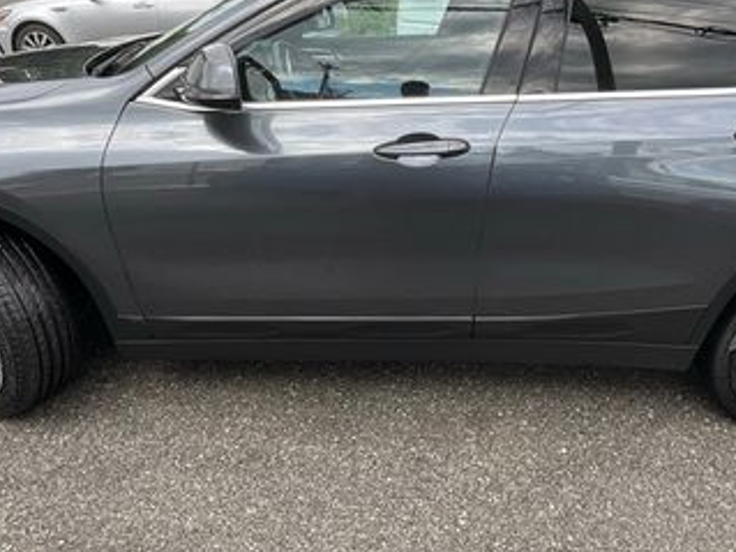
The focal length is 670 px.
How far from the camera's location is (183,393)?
8.48 feet

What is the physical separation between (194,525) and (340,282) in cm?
84

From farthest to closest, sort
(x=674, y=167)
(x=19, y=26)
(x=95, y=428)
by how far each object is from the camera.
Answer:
(x=19, y=26) → (x=95, y=428) → (x=674, y=167)

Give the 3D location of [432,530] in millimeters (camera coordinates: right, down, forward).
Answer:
(204, 764, 2038)

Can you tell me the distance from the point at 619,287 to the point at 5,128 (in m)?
2.00

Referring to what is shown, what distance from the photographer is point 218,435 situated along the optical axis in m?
2.39

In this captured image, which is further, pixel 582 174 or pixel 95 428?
pixel 95 428

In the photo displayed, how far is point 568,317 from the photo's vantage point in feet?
7.27

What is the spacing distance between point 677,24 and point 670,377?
1439 mm

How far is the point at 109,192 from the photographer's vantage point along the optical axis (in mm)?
2065

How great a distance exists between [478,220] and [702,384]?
1353 millimetres

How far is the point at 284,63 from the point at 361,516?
1.42 m

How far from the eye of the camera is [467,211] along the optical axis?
203 cm

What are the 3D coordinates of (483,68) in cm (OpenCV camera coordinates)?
(36, -65, 202)

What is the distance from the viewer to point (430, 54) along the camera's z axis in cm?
207

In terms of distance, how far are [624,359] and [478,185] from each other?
0.88m

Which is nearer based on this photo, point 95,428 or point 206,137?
point 206,137

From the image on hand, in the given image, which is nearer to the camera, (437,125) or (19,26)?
(437,125)

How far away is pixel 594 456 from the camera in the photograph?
7.57 feet

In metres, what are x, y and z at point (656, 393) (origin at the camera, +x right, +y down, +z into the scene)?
(1.16, 0.47, 2.61)

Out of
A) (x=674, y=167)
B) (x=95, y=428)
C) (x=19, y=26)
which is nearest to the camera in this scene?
(x=674, y=167)

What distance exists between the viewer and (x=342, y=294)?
2.21m

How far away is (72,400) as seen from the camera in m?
2.55
